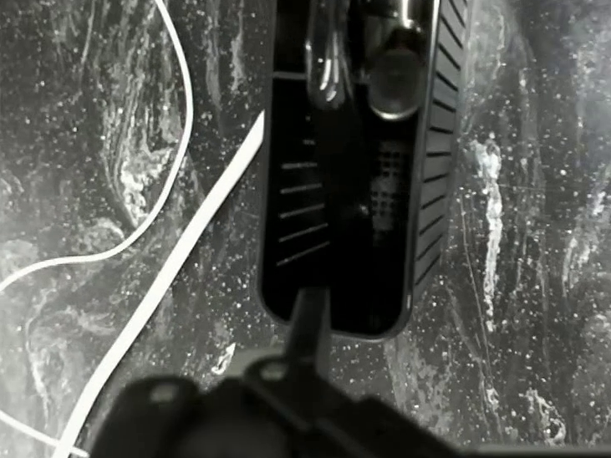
So is the spot at (463,306) further from the camera than 21 centimeters, would you say? Yes or no?
yes

Estimate the camera's range to the spot at (389,400). Round it.
The scene depth at the spot at (389,400) is 35 centimeters.

Depth difference? the spot at (194,98) vs. the spot at (380,9). Round it.
The depth of the spot at (194,98) exceeds that of the spot at (380,9) by 14 centimeters.

Quick one: depth of the spot at (111,307)? Round it.
The z-distance from the camera to the spot at (111,307) is 42 centimeters.

How far do you reckon the spot at (194,98) is from the spot at (479,235)? Round it.
The estimated distance from the spot at (479,235) to the spot at (194,98) is 19 centimeters.

